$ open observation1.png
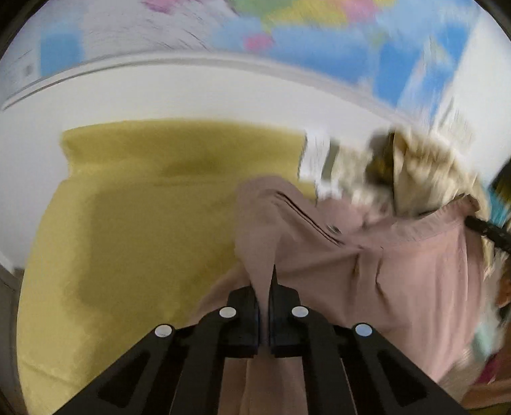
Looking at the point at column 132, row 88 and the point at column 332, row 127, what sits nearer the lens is the point at column 132, row 88.
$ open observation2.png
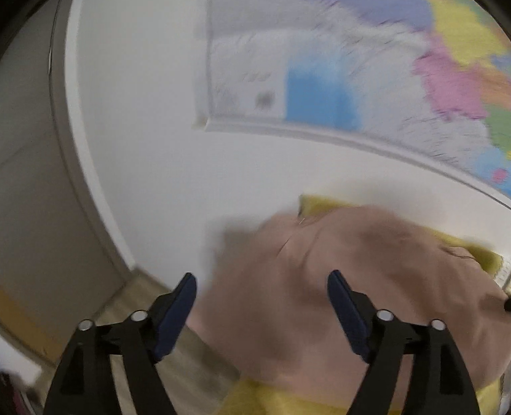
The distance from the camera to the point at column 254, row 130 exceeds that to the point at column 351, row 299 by 0.245 m.
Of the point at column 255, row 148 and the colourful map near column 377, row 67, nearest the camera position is the colourful map near column 377, row 67.
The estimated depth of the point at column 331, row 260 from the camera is 0.224 m.
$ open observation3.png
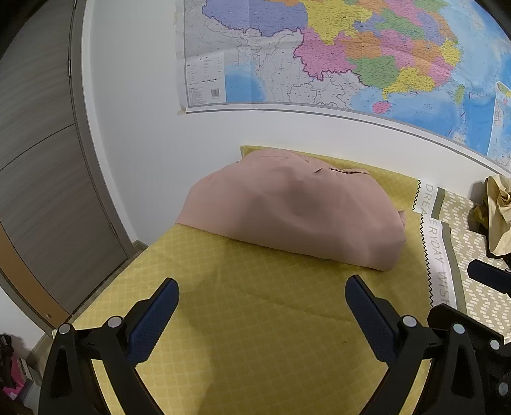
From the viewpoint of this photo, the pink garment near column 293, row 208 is 0.277 m away.
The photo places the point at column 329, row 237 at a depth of 0.234 m.
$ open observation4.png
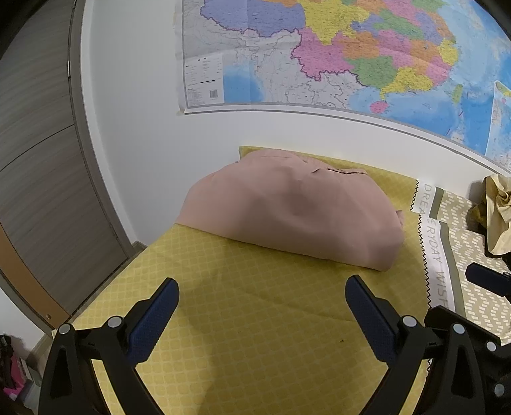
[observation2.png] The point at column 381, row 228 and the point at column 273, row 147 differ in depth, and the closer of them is the point at column 381, row 228.
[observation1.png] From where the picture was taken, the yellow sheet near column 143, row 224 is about 0.214 m away.
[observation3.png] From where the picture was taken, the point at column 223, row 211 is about 0.302 m away.
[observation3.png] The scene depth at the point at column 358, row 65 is 0.293 m.
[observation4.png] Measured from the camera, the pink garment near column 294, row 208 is 0.280 m away.
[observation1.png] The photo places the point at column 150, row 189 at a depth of 0.253 m.
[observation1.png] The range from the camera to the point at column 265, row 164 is 0.345 m.
